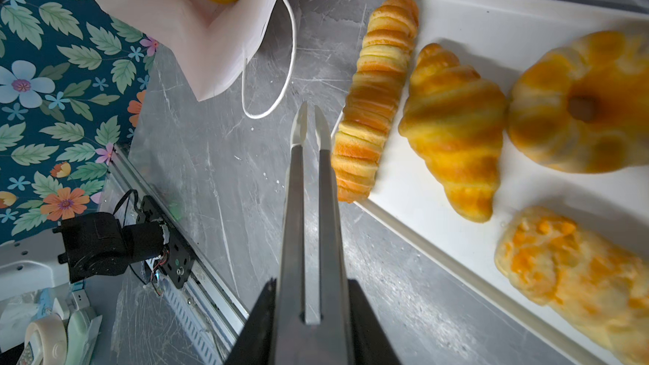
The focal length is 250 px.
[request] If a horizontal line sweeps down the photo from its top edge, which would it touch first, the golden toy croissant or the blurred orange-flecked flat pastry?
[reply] the golden toy croissant
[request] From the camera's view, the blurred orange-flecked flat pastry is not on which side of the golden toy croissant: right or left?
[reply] left
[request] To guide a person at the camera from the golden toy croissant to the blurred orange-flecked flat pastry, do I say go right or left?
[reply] right
